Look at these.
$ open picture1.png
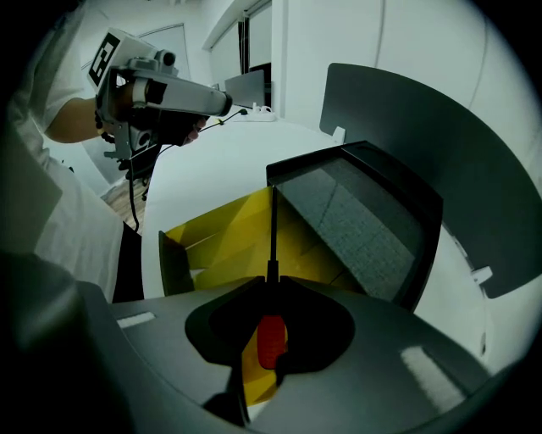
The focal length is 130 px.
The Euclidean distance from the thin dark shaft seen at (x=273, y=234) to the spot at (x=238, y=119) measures 66.9 centimetres.
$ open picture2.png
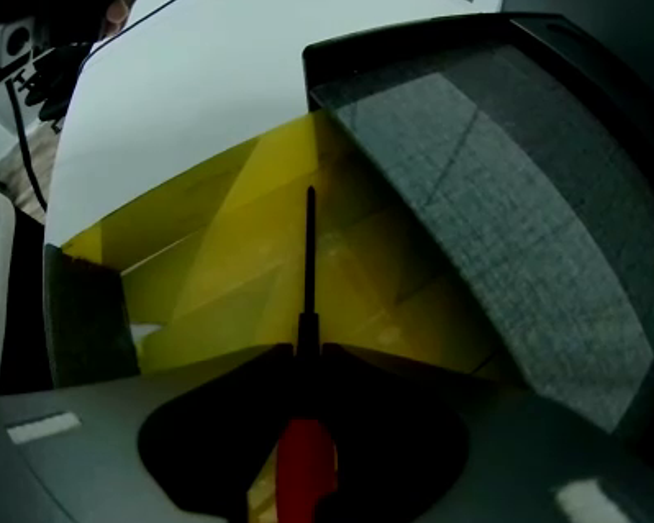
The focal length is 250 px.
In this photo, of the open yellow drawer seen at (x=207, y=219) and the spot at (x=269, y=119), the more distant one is the spot at (x=269, y=119).
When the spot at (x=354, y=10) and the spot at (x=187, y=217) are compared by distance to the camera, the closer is the spot at (x=187, y=217).
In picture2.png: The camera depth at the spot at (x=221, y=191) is 11.9 centimetres.
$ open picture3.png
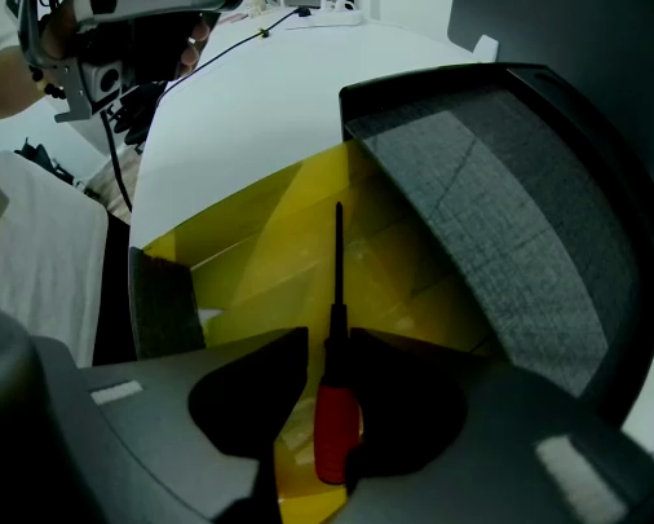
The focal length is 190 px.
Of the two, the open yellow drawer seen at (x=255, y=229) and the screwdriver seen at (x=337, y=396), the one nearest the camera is the screwdriver.
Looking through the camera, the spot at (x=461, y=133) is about 7.7 centimetres away.
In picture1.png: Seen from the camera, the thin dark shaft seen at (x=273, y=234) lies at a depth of 12.2 centimetres.
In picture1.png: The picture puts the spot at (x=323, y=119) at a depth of 37.1 centimetres.
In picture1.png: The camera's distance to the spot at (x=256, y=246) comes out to 17.0 centimetres.
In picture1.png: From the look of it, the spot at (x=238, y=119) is 54.0 centimetres from the camera.
